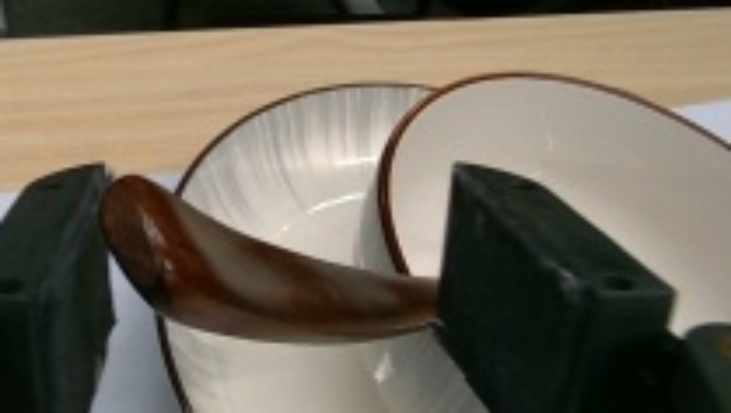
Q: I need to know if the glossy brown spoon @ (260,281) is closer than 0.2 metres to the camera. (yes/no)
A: Yes.
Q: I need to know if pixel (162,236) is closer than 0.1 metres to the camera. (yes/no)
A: Yes.
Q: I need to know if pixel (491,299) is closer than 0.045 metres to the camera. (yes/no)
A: No.
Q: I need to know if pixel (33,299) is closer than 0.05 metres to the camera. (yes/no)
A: No.
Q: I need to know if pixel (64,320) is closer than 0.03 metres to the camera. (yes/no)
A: No.
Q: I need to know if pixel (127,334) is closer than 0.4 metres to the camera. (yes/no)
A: Yes.
